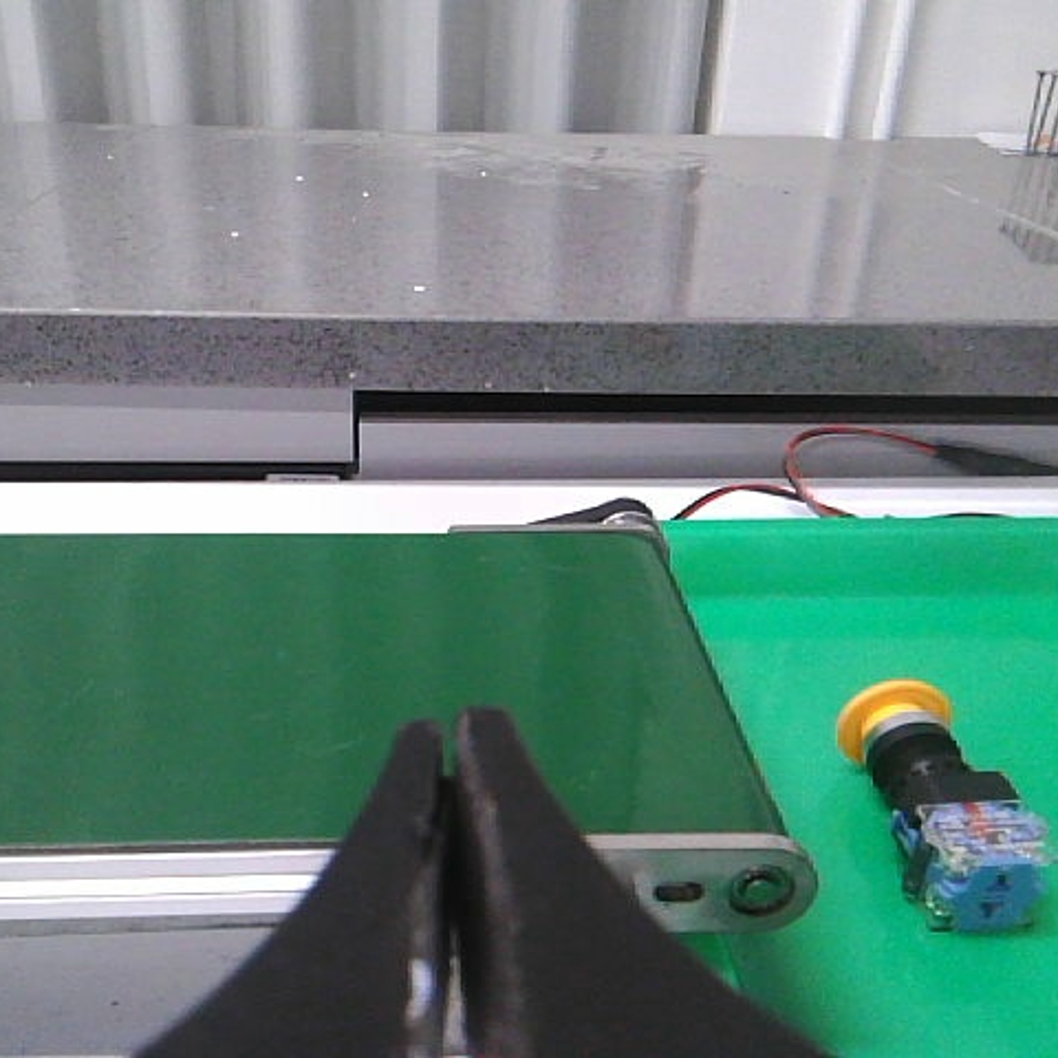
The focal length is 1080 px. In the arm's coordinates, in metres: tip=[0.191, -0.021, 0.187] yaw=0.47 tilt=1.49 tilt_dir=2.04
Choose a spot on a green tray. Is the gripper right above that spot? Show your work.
Green tray: at (1026, 616)
Going straight down, the gripper lands: below the image
Offset right in the image ≈ 0.249 m
Offset up in the image ≈ 0.318 m
Image right, in the arm's axes = (cos(yaw), sin(yaw)) = (cos(0.47), sin(0.47)) = (0.892, 0.453)
Image up, in the arm's axes = (-sin(yaw), cos(yaw)) = (-0.453, 0.892)
Move = offset right · image right + offset up · image up = 0.249 · (0.892, 0.453) + 0.318 · (-0.453, 0.892) = (0.078, 0.396) m
Goal = tip + move = (0.191, -0.021) + (0.078, 0.396) = (0.269, 0.375) m
Distance to move = √(0.078² + 0.396²) = 0.404 m
Lined up (within 0.02 m)? 0.404 ≥ 0.02, so no
